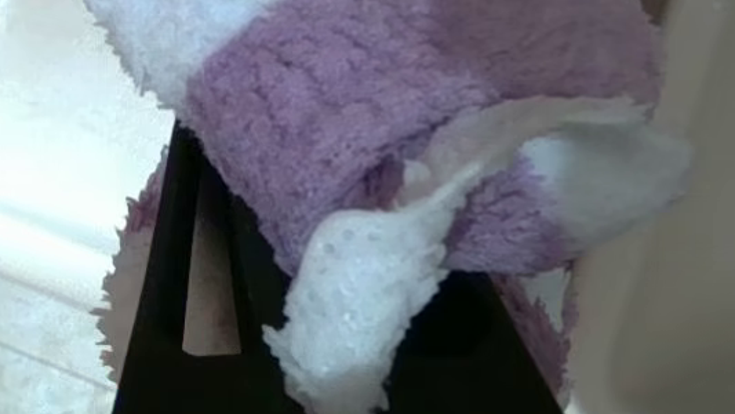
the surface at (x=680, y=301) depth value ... 33.1 centimeters
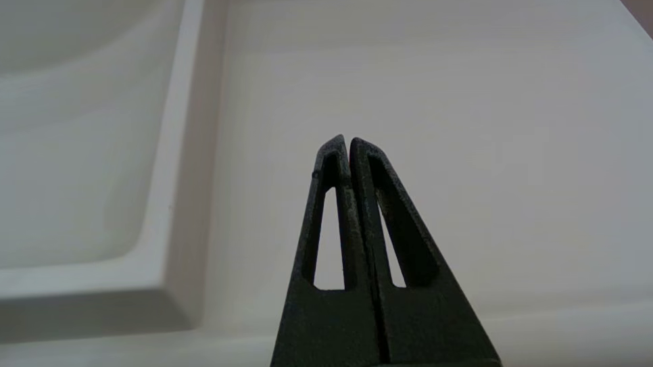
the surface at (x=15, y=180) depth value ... 35.8 centimeters
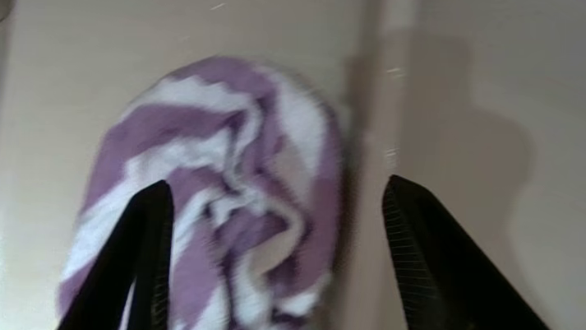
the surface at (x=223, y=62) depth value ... 26.7 centimeters
